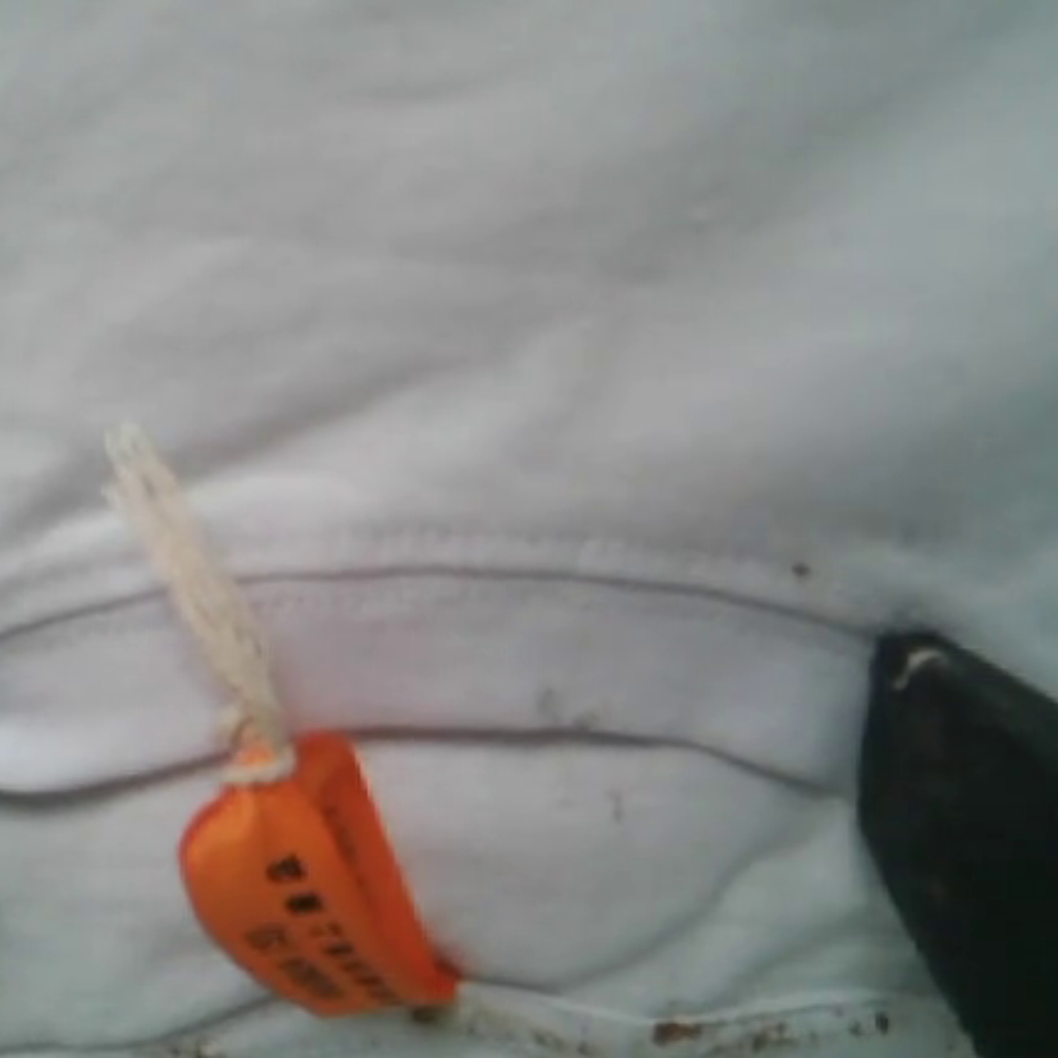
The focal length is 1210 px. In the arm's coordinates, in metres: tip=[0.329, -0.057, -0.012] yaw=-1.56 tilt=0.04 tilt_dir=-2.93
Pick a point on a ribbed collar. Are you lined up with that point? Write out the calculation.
Ribbed collar: pixel (450, 642)
Going straight down, the gripper lands at: (387, 735)
Error right in the image ~ 0.006 m
Error up in the image ~ 0.009 m
Image right, in the arm's axes = (cos(yaw), sin(yaw)) = (cos(-1.56), sin(-1.56)) = (0.011, -1.000)
Image up, in the arm's axes = (-sin(yaw), cos(yaw)) = (1.000, 0.011)
Move = error right * image right + error up * image up = 0.006 * (0.011, -1.000) + 0.009 * (1.000, 0.011) = (0.009, -0.006) m
Goal = tip + move = (0.329, -0.057) + (0.009, -0.006) = (0.338, -0.063) m
Length of the move = sqrt(0.009**2 + (-0.006)**2) = 0.011 m
Lined up (within 0.02 m)? 0.011 < 0.02, so yes
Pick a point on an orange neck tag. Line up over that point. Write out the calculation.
Orange neck tag: pixel (314, 874)
Going straight down, the gripper lands at: (387, 735)
Error right in the image ~ -0.006 m
Error up in the image ~ 0.002 m
Image right, in the arm's axes = (cos(yaw), sin(yaw)) = (cos(-1.56), sin(-1.56)) = (0.011, -1.000)
Image up, in the arm's axes = (-sin(yaw), cos(yaw)) = (1.000, 0.011)
Move = error right * image right + error up * image up = -0.006 * (0.011, -1.000) + 0.002 * (1.000, 0.011) = (0.002, 0.006) m
Goal = tip + move = (0.329, -0.057) + (0.002, 0.006) = (0.331, -0.051) m
Length of the move = sqrt(0.002**2 + 0.006**2) = 0.006 m
Lined up to begin with (within 0.02 m)? 0.006 < 0.02, so yes
